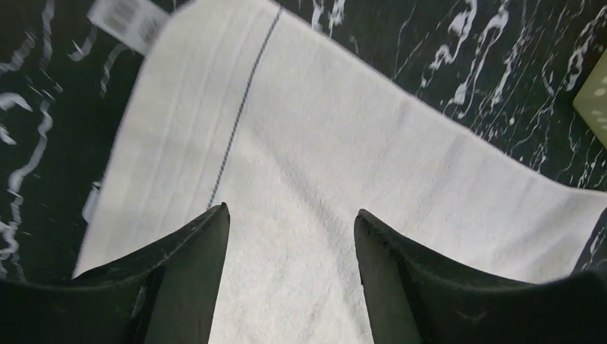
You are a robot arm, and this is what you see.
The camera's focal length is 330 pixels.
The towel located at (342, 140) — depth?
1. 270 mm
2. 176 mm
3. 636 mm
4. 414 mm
1.
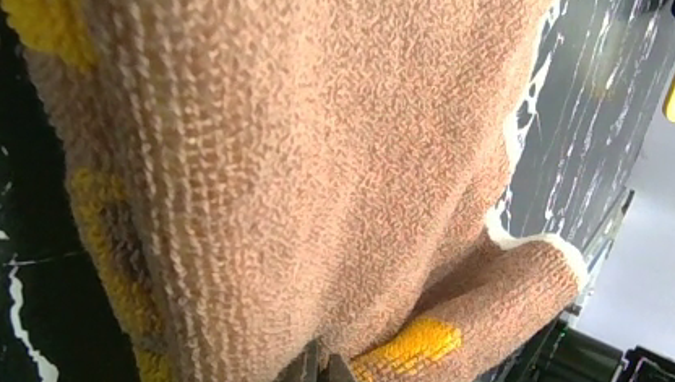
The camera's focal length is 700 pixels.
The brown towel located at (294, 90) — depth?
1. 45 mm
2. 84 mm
2.
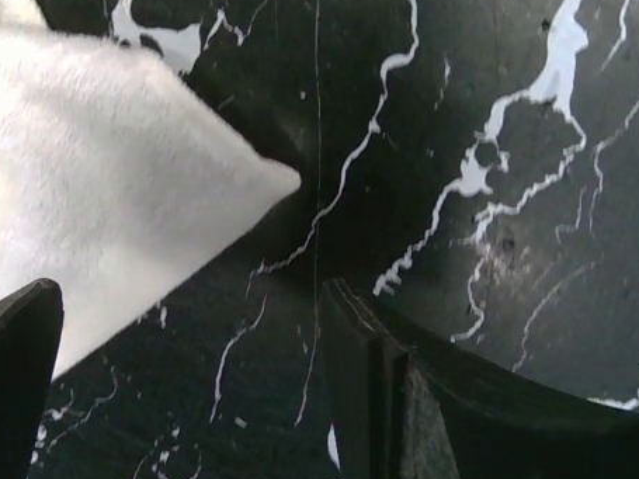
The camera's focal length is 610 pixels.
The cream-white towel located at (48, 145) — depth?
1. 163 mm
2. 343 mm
1.
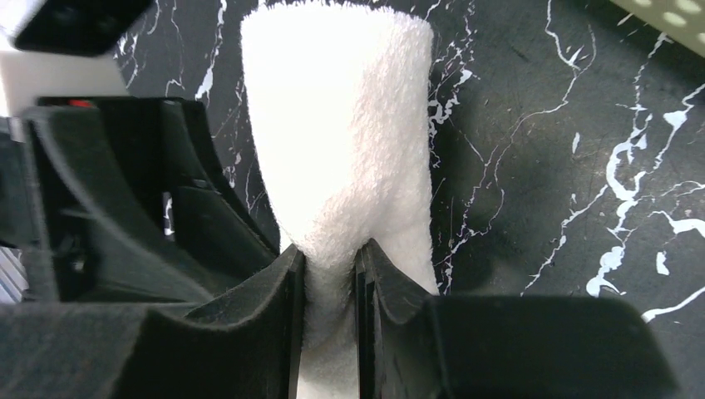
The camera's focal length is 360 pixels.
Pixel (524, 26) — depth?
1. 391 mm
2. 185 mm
2.
